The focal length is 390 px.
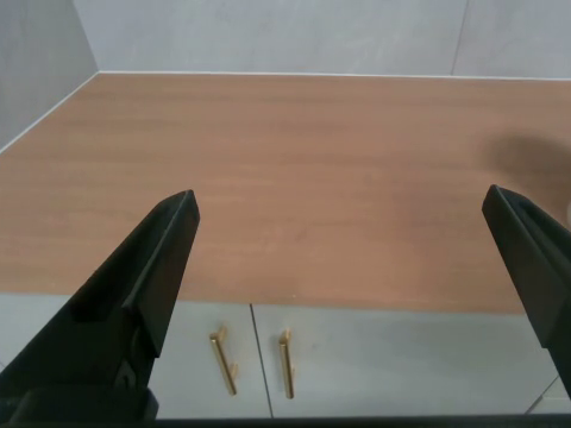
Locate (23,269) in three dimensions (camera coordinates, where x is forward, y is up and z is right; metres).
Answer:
(0.459, -0.063, -0.296)

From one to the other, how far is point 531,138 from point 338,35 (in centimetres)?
42.4

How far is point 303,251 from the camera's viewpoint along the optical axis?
1.481 feet

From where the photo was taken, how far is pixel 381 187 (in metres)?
0.535

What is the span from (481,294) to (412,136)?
33.1 centimetres

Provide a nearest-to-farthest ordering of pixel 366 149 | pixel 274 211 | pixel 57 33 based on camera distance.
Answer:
pixel 274 211 < pixel 366 149 < pixel 57 33

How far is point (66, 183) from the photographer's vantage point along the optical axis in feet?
1.895

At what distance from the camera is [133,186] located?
56.4 centimetres

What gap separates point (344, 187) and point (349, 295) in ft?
0.608

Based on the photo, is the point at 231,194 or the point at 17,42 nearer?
the point at 231,194

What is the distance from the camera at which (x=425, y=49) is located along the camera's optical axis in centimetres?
79.2

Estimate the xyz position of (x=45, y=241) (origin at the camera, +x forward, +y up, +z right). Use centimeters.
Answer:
(48.9, -3.4, -28.9)

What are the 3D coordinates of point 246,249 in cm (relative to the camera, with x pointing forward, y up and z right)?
(45.7, -4.1, -4.4)

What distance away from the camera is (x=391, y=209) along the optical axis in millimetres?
499

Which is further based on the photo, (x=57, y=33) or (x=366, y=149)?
(x=57, y=33)

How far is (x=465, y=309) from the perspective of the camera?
38.3 cm

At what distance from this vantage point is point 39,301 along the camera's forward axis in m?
0.446

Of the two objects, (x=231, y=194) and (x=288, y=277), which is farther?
(x=231, y=194)

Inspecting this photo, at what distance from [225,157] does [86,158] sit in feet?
0.717

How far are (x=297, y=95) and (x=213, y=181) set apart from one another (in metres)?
0.308

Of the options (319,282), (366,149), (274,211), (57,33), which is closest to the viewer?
(319,282)

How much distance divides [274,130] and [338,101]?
163mm

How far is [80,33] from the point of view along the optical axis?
0.837m
